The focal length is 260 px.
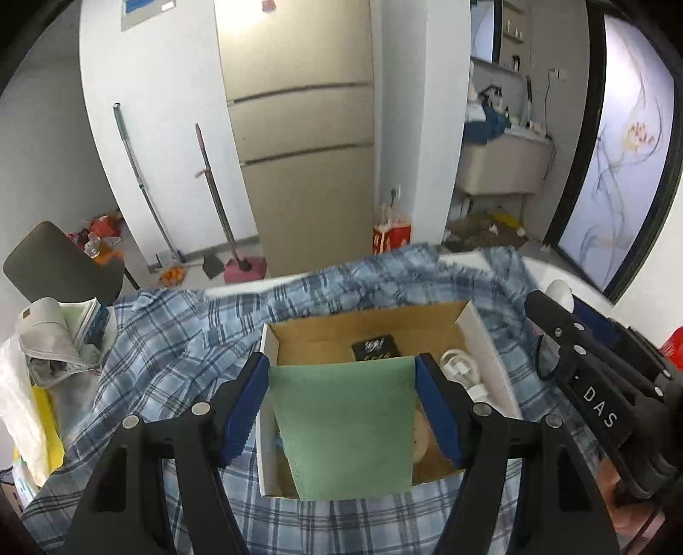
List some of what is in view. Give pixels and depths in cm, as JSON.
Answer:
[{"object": "box", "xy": [490, 354], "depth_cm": 24.4}, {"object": "green cloth", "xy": [345, 427], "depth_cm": 11.3}]

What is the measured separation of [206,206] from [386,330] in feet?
4.90

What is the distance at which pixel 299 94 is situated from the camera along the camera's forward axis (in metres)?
0.71

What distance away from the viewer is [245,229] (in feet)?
5.18

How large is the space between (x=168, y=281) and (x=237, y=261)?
1.904 ft

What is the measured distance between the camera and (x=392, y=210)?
1.51 metres

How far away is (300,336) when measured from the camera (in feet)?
0.98

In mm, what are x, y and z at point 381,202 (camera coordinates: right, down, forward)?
(263, -563, 1659)

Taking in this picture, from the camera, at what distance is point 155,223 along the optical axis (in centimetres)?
132.3

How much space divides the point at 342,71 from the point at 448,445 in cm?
100.4

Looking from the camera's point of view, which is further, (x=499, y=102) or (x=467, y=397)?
(x=499, y=102)

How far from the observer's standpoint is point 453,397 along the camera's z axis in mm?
79

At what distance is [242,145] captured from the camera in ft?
2.60

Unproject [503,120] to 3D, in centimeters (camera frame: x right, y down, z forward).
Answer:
(81.2, -83.9, 92.8)

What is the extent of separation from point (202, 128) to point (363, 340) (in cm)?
140.1

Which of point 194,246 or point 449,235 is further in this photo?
point 449,235

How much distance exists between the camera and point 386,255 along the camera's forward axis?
0.41 metres

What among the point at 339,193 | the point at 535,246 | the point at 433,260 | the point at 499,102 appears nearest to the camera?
the point at 433,260
